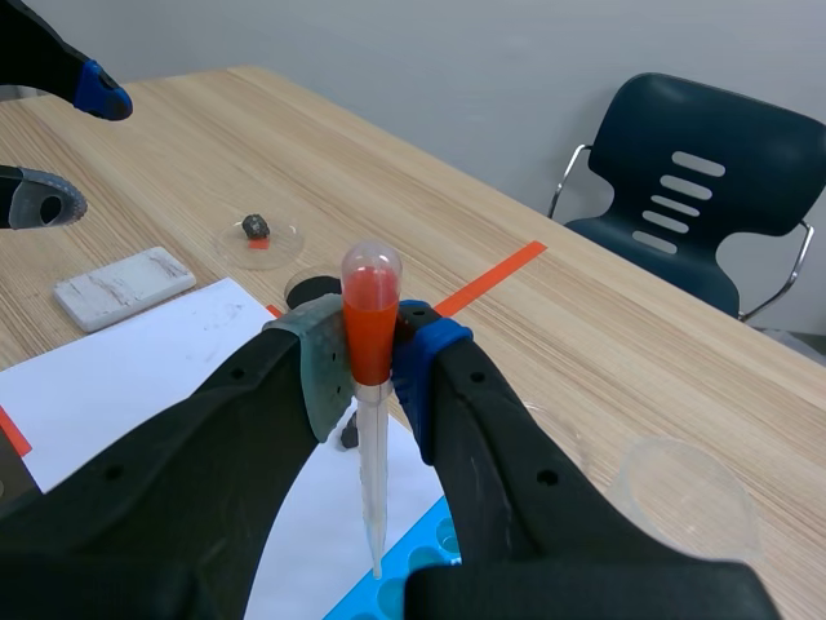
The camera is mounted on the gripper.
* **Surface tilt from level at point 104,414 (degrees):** 0
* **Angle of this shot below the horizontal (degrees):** 42
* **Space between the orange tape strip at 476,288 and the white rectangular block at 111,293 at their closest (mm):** 230
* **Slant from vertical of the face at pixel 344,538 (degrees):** 90
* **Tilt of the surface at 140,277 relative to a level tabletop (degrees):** 0
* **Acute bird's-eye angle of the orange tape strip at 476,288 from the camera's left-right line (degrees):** 48
